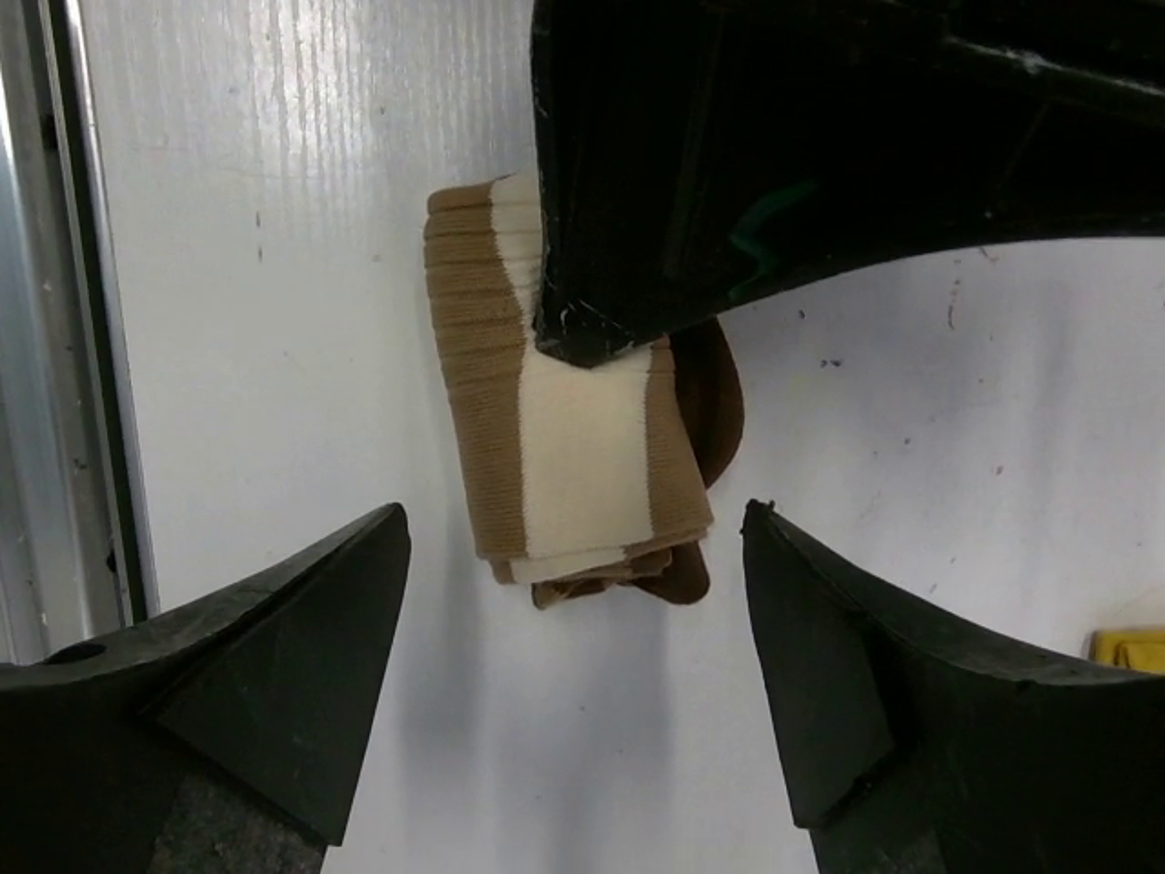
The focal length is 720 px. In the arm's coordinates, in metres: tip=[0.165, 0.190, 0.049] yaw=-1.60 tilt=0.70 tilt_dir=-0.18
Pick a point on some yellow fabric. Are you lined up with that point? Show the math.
Yellow fabric: at (1138, 650)
Going straight down, the gripper lands at: (571, 522)
Error right in the image ≈ 0.175 m
Error up in the image ≈ -0.058 m
Image right, in the arm's axes = (cos(yaw), sin(yaw)) = (cos(-1.60), sin(-1.60)) = (-0.029, -1.000)
Image up, in the arm's axes = (-sin(yaw), cos(yaw)) = (1.000, -0.029)
Move = error right × image right + error up × image up = 0.175 × (-0.029, -1.000) + (-0.058) × (1.000, -0.029) = (-0.063, -0.173) m
New position = tip + move = (0.165, 0.190) + (-0.063, -0.173) = (0.102, 0.017) m
Distance to move = √((-0.063)² + (-0.173)²) = 0.184 m
Lined up (within 0.02 m)? 0.184 ≥ 0.02, so no
